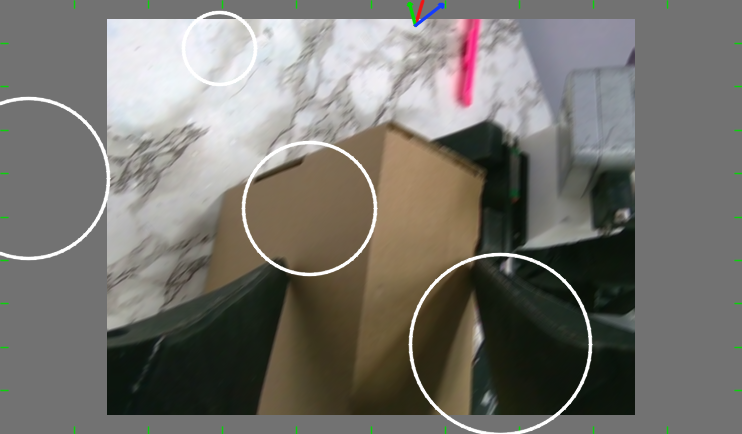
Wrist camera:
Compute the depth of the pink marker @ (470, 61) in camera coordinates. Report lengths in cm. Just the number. 47.3
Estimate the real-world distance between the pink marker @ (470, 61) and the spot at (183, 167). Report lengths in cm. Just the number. 38.4
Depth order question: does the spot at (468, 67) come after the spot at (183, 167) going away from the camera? yes
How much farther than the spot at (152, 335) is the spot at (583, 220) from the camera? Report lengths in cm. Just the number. 7.1
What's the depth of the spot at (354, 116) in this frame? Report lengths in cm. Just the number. 35.1
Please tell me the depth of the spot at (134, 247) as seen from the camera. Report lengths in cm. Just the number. 23.1
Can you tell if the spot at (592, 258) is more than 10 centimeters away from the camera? yes
